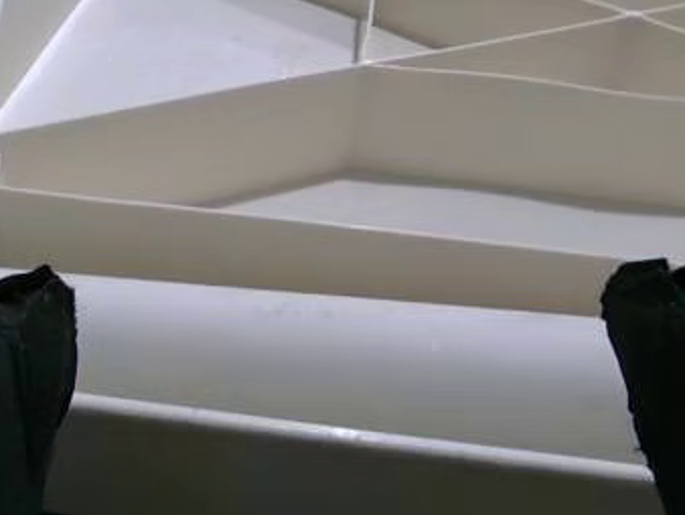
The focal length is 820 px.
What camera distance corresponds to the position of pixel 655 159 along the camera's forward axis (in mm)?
224

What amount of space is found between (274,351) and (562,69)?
152mm

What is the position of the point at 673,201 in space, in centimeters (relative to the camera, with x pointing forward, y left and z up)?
(23.1, -8.9, 1.5)

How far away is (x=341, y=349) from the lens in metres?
0.142

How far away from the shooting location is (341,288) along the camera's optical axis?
0.170m

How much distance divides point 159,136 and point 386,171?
0.065m

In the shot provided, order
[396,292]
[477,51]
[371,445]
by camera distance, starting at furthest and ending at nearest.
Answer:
[477,51] → [396,292] → [371,445]

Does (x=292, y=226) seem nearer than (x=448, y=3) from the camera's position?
Yes

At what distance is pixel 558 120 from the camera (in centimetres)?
21.8

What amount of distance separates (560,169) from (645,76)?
58 mm

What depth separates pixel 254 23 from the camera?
0.986 feet

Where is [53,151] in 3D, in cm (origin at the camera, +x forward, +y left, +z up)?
(18.3, 6.6, 2.4)

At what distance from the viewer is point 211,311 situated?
0.144 metres

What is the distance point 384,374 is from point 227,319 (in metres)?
0.028

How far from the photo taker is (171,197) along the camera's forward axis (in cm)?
20.4

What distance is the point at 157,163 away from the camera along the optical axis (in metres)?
0.197

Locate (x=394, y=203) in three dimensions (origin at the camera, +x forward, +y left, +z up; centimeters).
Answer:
(21.8, -1.3, 1.4)

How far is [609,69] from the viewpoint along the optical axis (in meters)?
0.257

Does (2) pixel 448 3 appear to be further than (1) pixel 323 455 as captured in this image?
Yes

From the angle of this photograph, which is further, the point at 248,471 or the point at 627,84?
the point at 627,84

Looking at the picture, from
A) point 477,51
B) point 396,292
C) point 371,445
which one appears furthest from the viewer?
point 477,51

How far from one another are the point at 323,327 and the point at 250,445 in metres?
0.027

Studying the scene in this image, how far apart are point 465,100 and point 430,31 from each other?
3.60 inches
